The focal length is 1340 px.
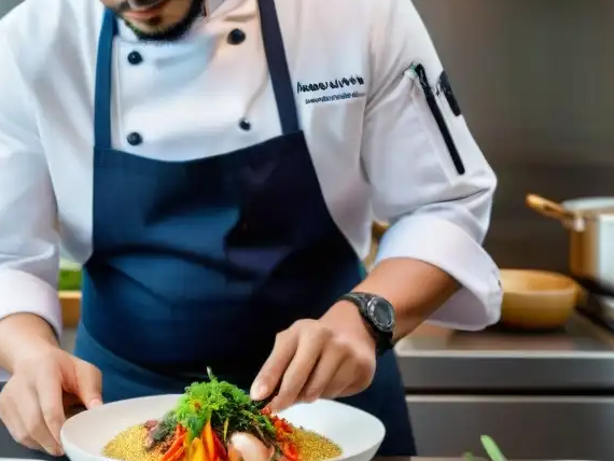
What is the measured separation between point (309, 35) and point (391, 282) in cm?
42

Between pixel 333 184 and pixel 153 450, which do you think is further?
pixel 333 184

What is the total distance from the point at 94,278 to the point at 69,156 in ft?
0.75

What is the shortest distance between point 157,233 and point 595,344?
1274 mm

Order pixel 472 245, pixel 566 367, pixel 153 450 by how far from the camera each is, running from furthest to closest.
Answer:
pixel 566 367 > pixel 472 245 > pixel 153 450

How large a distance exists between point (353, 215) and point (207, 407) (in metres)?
0.68

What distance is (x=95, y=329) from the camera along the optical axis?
7.15 ft

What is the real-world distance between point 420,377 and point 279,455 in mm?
1338

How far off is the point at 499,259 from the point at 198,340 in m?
1.69

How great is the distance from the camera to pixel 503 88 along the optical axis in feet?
11.6

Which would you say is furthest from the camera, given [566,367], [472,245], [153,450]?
[566,367]

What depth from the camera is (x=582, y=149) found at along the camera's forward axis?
3560mm

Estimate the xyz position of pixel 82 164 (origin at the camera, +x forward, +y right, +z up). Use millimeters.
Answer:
(2021, -343, 101)

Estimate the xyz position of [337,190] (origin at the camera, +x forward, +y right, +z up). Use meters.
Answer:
(2.08, 0.05, 0.06)

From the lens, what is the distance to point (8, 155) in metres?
2.00

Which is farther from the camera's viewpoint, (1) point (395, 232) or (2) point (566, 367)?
(2) point (566, 367)

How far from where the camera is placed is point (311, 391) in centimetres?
162

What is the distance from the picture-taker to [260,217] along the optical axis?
6.67ft

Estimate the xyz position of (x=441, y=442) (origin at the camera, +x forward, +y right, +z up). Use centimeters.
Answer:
(285, 28, -44)

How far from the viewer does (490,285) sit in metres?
1.97

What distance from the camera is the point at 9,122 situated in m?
2.00

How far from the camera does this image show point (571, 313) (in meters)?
3.23

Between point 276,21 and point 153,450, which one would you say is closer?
point 153,450
